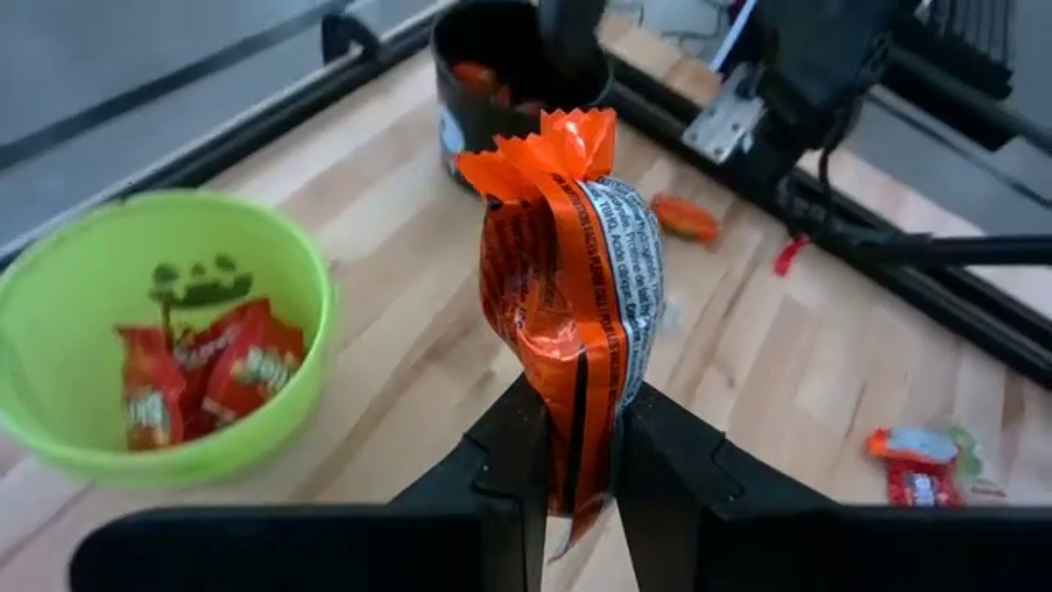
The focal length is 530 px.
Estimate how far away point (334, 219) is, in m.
0.434
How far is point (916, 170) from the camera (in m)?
2.055
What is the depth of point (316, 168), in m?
0.456
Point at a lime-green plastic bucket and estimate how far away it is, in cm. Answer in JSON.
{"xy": [232, 254], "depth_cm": 32.3}
